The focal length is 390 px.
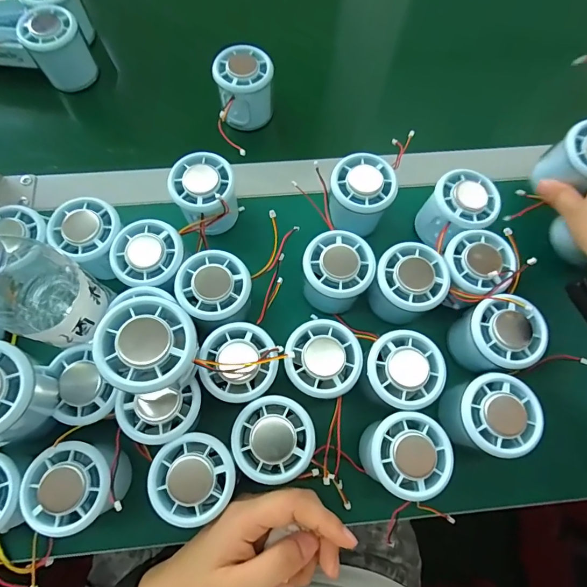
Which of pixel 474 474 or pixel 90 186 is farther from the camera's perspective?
pixel 90 186

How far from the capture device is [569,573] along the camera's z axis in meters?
0.809

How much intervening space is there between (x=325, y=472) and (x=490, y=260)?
0.224 m

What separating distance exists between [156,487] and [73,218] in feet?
0.714

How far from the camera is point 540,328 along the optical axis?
30.3 centimetres

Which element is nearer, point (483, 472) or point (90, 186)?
point (483, 472)

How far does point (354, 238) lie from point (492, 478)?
0.227 metres

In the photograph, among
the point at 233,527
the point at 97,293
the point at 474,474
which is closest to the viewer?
the point at 233,527

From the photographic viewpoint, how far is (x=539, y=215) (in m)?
0.375

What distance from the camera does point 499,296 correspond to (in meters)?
0.310

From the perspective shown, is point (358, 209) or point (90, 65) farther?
point (90, 65)

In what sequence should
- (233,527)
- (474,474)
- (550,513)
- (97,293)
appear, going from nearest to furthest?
(233,527), (97,293), (474,474), (550,513)

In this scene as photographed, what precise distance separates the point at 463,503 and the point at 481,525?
0.604 meters

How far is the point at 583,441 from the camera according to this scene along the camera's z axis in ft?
1.069

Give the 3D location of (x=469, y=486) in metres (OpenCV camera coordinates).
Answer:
(0.143, 0.156, 0.320)

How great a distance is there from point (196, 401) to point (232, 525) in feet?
0.272

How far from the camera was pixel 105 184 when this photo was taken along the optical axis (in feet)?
1.432

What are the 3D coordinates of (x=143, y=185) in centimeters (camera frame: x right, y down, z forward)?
(-17.7, -12.7, 46.5)

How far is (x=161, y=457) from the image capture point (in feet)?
0.875

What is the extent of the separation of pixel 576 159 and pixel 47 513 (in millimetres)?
483

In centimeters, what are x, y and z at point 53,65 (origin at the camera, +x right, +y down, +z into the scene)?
(-24.9, -23.7, 41.0)

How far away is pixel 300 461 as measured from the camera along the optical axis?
10.61 inches

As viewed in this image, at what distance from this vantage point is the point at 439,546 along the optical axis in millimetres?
773
